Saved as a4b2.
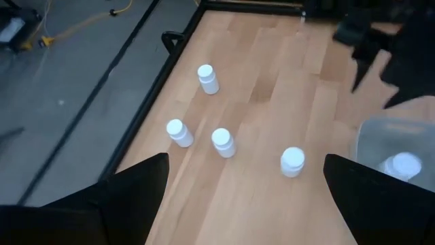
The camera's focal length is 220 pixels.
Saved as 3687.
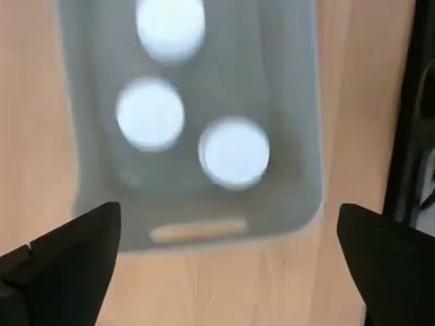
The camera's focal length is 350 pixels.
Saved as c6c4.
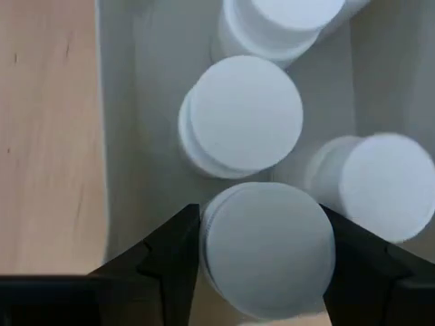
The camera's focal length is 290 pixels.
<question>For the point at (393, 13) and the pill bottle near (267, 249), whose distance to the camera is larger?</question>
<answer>the point at (393, 13)</answer>
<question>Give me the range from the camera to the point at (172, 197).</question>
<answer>approximately 14.7 cm</answer>
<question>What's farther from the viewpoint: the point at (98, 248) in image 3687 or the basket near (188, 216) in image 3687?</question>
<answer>the basket near (188, 216) in image 3687</answer>
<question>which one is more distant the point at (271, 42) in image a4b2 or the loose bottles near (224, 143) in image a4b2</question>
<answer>the point at (271, 42) in image a4b2</answer>
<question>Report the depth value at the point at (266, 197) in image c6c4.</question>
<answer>approximately 7.7 cm</answer>
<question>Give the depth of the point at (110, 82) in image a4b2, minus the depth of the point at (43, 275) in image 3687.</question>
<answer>190.7 cm</answer>
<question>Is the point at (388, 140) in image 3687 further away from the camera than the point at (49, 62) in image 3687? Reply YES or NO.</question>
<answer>YES</answer>
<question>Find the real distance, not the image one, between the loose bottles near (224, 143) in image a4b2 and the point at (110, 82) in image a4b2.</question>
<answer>approximately 188.5 cm</answer>
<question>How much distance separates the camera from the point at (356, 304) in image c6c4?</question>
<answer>approximately 7.0 cm</answer>
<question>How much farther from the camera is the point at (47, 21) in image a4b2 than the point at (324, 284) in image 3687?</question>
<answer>241.9 cm</answer>
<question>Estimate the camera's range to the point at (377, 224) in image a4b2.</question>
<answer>approximately 7.3 cm</answer>
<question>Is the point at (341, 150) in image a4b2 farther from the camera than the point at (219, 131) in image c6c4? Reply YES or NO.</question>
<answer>YES</answer>
